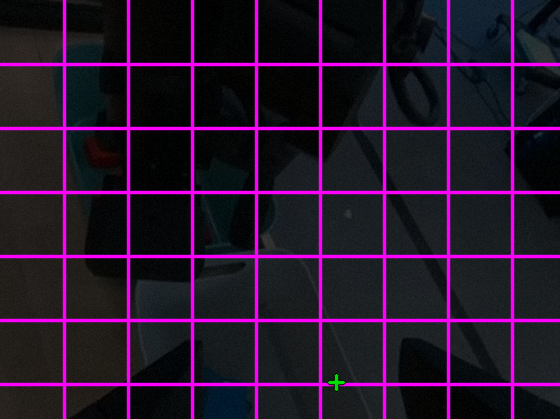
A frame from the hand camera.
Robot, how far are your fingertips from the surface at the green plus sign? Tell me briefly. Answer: 0.274 meters away.
